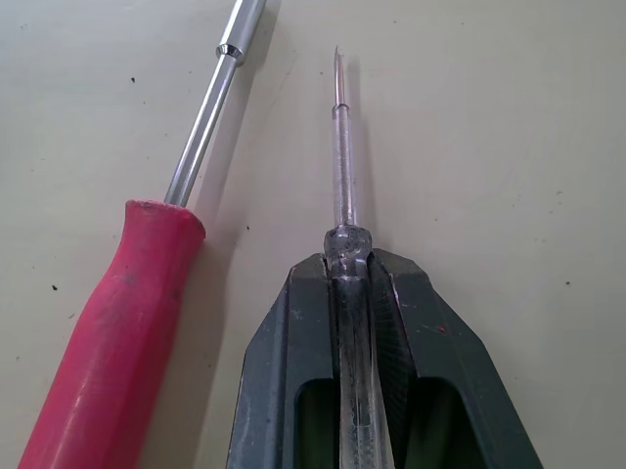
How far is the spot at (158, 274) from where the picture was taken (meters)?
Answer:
0.09 metres
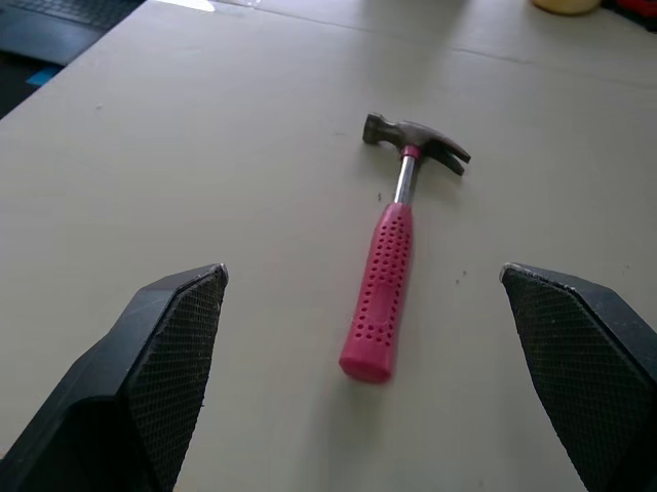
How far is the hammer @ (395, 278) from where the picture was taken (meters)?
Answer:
0.20 metres
